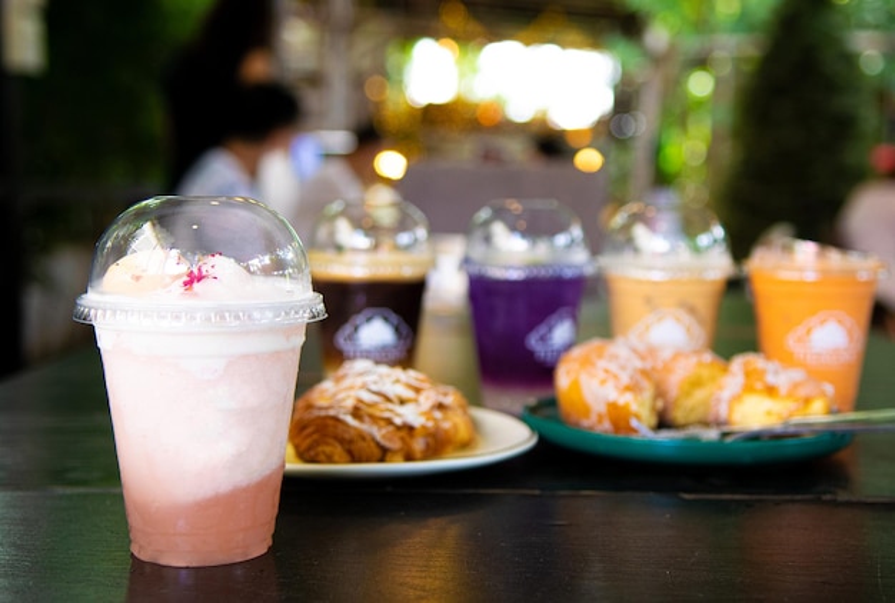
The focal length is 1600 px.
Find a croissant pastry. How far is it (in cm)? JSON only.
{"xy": [378, 416], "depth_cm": 91.5}
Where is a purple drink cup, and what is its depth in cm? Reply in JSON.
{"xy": [525, 296], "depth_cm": 113.3}
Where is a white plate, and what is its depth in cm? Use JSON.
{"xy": [481, 453], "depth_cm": 92.3}
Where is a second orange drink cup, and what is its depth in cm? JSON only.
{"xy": [815, 309], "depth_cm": 107.5}
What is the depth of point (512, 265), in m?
1.135
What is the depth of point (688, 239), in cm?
116.8
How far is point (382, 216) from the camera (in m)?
1.202
